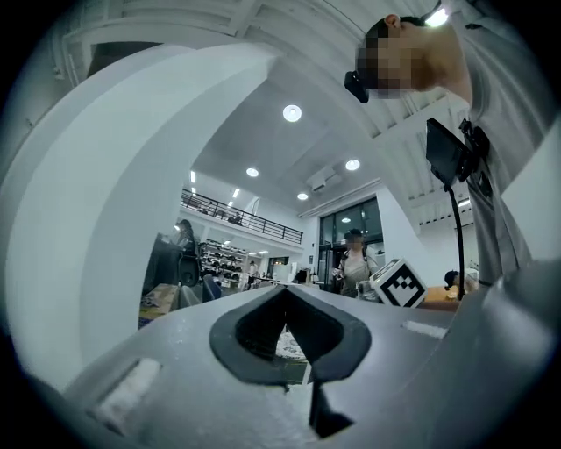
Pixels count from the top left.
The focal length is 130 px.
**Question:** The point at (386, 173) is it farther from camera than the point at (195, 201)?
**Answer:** nope

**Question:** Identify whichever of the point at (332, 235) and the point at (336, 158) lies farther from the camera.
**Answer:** the point at (332, 235)

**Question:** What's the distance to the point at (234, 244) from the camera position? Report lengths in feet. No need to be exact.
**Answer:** approx. 19 ft

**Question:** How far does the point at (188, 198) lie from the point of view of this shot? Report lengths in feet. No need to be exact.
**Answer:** approx. 17 ft

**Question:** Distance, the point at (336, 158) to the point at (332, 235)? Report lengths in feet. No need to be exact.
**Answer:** approx. 11 ft

